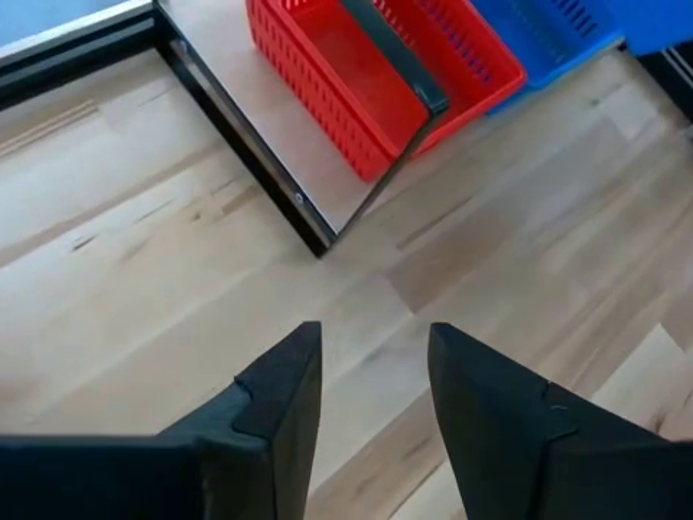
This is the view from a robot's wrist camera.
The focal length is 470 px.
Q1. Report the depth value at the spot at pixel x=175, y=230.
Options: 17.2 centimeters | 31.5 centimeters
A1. 31.5 centimeters

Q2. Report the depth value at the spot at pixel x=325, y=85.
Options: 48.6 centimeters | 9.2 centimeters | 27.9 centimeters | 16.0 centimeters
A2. 27.9 centimeters

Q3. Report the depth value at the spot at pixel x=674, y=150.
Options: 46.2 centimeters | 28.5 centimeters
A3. 46.2 centimeters

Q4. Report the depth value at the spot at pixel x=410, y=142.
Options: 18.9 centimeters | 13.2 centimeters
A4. 18.9 centimeters

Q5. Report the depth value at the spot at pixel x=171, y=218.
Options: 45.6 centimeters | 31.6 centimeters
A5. 31.6 centimeters

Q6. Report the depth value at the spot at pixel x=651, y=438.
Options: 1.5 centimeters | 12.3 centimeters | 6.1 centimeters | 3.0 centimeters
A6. 6.1 centimeters

